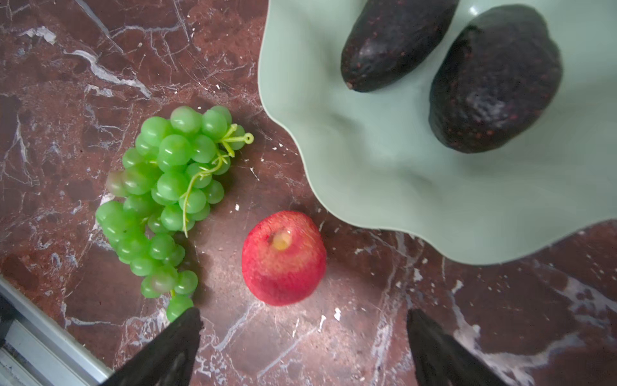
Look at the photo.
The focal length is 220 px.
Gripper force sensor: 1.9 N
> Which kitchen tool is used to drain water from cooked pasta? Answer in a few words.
A colander
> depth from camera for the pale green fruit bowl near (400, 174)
16.2 centimetres.
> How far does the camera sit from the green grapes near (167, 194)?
14.3 centimetres.
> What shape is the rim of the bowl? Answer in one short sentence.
The rim is wavy, with rounded scallops.
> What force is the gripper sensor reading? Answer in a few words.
1.9 N
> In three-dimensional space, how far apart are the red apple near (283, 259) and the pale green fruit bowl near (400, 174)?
10.3 centimetres.
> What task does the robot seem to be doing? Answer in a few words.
Probably picking up fruit
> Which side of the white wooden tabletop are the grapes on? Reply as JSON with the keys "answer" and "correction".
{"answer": "left", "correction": "The surface is not white wood; it is reddish-brown with pale veins, like marble."}
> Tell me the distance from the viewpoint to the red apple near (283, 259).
13.2 centimetres.
